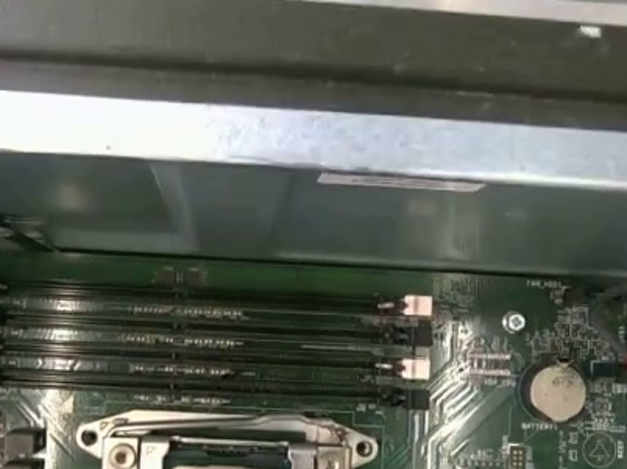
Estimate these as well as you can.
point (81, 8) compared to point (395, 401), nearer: point (81, 8)
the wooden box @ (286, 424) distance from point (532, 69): no wooden box in view
